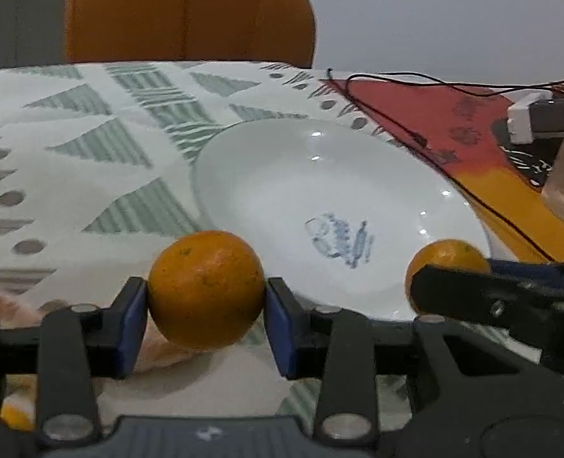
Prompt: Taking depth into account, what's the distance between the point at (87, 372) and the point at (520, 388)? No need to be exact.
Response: 74 millimetres

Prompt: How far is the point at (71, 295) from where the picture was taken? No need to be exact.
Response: 225 millimetres

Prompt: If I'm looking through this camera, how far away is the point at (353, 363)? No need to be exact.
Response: 85 millimetres

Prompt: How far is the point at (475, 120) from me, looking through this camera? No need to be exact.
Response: 641 millimetres

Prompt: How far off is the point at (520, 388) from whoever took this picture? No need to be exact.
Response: 70 millimetres

